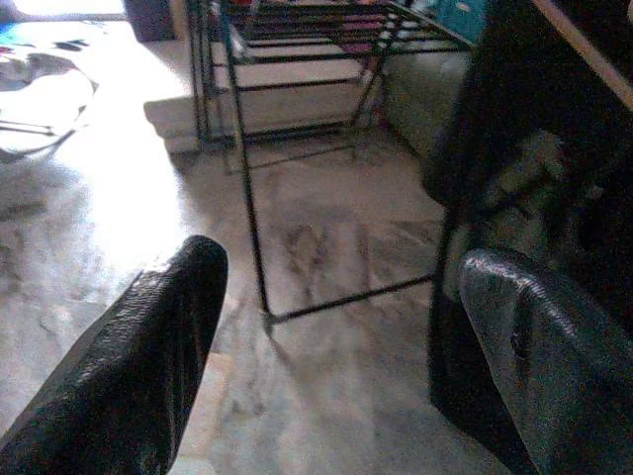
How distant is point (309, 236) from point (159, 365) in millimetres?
1064

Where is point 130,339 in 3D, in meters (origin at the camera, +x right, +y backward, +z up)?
(-0.029, -0.061, -0.015)

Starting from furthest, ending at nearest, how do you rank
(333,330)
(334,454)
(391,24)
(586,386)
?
(391,24)
(333,330)
(334,454)
(586,386)

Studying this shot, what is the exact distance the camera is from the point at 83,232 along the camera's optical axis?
1077mm

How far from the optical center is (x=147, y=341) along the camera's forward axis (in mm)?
62

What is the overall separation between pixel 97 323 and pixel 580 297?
3.21 inches

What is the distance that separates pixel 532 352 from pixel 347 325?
875mm

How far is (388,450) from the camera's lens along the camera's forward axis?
2.448ft

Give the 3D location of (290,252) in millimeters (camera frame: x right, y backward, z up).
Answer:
(-80, -1079, -37)

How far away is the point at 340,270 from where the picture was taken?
3.429ft

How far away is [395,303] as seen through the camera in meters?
0.980

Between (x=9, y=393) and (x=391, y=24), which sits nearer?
(x=9, y=393)

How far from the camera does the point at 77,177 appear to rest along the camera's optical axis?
1.240 meters

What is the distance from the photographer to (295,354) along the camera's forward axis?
2.851 feet

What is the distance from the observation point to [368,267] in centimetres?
106.1

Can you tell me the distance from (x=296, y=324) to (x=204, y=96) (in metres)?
0.721

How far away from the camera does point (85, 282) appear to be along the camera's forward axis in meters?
0.959

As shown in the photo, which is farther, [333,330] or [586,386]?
[333,330]

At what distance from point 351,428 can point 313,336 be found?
0.688 feet

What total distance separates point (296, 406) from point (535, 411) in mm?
783

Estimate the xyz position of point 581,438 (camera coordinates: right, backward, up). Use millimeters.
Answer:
(40, -62, -31)

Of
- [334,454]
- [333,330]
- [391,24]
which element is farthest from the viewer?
[391,24]

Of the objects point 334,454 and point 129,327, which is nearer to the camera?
point 129,327
